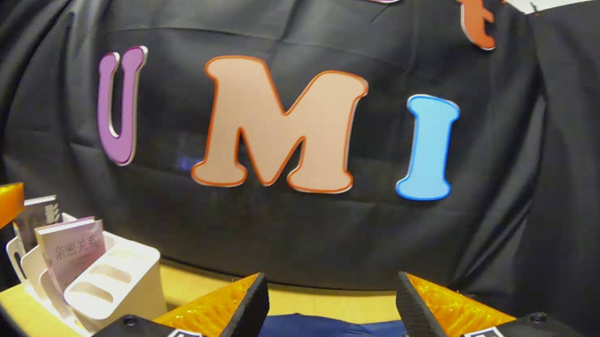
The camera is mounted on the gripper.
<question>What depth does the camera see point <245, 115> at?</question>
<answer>51.0 centimeters</answer>
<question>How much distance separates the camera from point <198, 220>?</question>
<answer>57.2 centimeters</answer>
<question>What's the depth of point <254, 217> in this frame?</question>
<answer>57.5 centimeters</answer>
